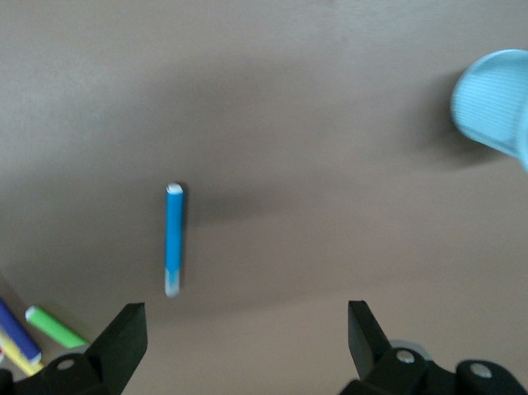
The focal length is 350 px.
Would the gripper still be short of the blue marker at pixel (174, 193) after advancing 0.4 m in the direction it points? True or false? false
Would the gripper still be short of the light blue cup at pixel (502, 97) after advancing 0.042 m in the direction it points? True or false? true
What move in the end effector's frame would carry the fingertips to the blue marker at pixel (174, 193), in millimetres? left 82 mm, up 30 mm, forward 181 mm
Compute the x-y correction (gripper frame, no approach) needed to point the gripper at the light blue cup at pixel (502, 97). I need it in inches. right 6.9 in, up 4.4 in
